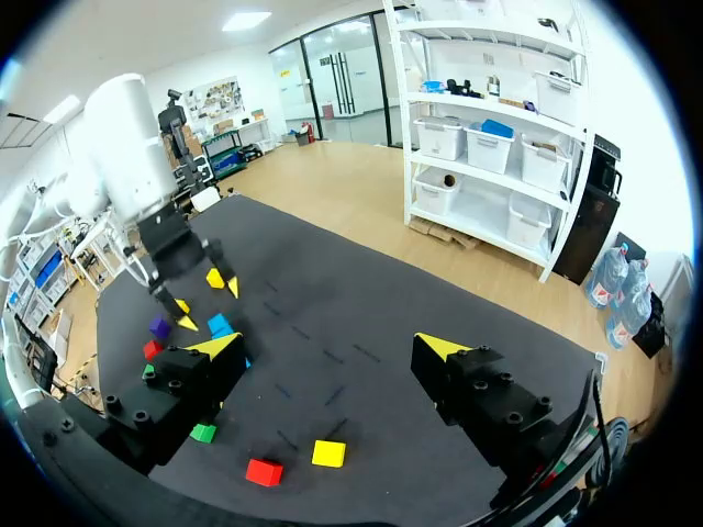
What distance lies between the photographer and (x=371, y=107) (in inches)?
121.75

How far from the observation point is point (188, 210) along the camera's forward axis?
252.2 cm

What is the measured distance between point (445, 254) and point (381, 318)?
1.290 m

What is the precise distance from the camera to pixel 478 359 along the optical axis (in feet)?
0.216

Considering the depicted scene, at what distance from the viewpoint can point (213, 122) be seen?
3.247 metres

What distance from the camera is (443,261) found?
1394 millimetres

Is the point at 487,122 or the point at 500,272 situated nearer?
the point at 487,122

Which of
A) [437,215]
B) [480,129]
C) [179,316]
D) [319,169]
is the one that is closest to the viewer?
[179,316]

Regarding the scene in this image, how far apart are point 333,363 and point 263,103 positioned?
495.9cm

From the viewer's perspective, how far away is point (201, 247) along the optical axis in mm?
253

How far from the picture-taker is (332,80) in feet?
10.264

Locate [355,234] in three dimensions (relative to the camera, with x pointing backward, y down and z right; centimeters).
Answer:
(-175.8, -15.6, 15.0)

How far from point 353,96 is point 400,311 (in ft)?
12.740

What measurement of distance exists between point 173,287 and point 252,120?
4.476 meters

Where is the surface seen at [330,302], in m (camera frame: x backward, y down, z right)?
(-0.377, 0.078, -0.009)

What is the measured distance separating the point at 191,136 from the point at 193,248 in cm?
387.7

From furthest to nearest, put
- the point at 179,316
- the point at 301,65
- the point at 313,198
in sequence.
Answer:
1. the point at 301,65
2. the point at 313,198
3. the point at 179,316

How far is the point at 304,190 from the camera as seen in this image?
2.496 metres

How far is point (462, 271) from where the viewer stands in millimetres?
1296

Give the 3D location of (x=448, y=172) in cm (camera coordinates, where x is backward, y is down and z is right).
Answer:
(-141.7, -57.6, 79.2)

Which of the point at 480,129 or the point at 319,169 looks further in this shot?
the point at 319,169

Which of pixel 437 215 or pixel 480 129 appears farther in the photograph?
pixel 437 215

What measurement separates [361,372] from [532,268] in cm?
159.1
